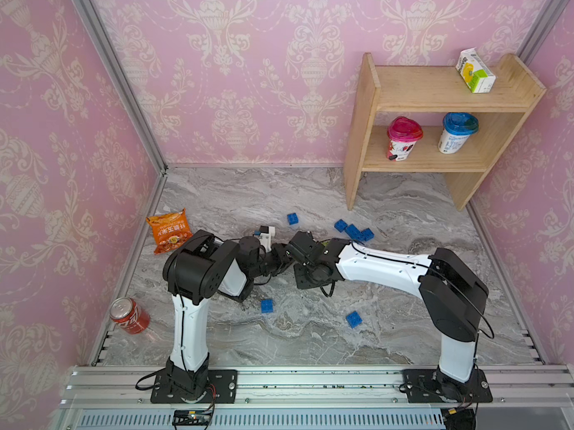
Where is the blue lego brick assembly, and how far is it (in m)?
(366, 234), 1.008 m
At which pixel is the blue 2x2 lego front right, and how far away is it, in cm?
(353, 319), 83.8 cm
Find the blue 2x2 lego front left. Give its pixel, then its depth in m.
(268, 306), 0.862 m
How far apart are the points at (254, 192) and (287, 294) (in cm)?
40.5
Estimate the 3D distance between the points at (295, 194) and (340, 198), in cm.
16.2
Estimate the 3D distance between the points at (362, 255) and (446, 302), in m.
0.17
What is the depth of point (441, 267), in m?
0.54
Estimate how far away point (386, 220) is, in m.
1.07
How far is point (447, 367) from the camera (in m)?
0.63
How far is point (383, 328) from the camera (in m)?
0.84
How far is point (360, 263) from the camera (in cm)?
58.8
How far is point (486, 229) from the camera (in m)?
1.10
